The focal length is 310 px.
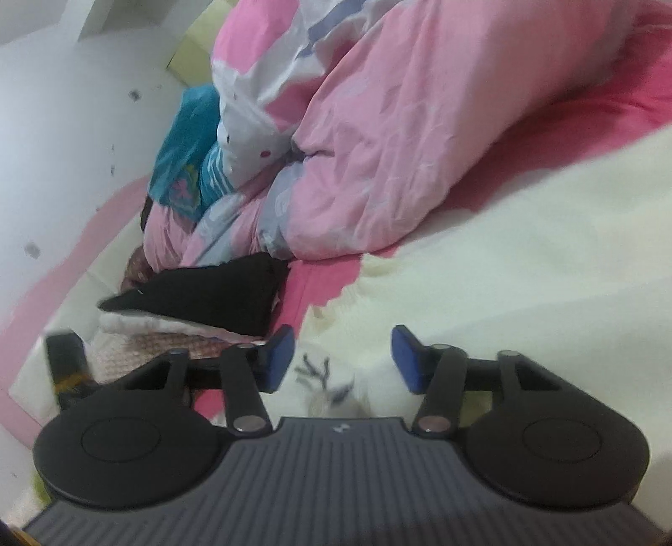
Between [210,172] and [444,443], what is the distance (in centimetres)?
63.8

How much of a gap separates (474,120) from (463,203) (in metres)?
0.083

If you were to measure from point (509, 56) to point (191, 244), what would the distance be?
27.61 inches

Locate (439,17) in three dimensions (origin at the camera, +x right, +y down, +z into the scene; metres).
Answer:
(0.093, -0.247, 0.221)

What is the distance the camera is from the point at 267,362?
0.094 m

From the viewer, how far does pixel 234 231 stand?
1.962 feet

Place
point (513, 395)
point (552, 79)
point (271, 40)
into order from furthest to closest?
1. point (271, 40)
2. point (552, 79)
3. point (513, 395)

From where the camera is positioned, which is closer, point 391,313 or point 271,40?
point 391,313

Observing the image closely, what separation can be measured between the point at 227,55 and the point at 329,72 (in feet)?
0.643

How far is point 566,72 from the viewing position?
168mm

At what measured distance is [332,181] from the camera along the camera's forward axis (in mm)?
394

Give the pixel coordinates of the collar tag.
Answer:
[324,374]

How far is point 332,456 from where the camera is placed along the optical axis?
0.050 metres

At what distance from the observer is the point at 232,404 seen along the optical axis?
0.213 feet

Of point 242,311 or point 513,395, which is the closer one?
point 513,395

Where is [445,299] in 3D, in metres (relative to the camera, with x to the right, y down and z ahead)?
(0.071, 0.021, 0.211)

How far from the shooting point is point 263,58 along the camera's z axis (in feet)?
1.304

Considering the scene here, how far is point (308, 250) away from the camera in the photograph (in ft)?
1.342
